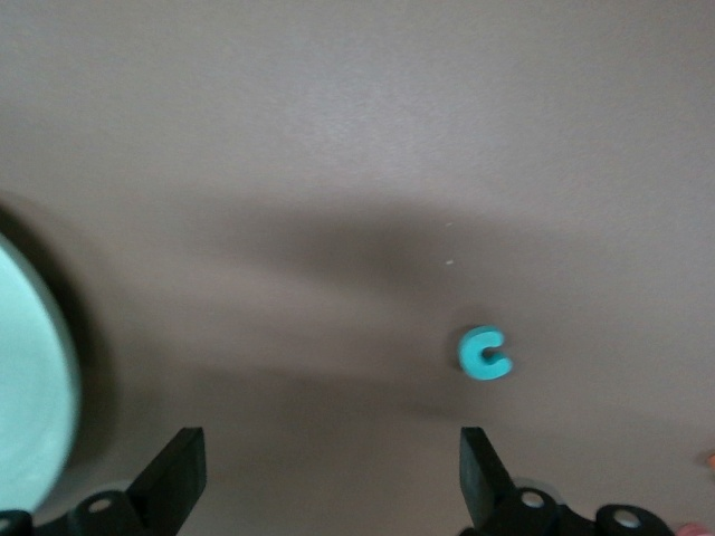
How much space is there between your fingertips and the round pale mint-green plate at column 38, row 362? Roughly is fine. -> 16 centimetres
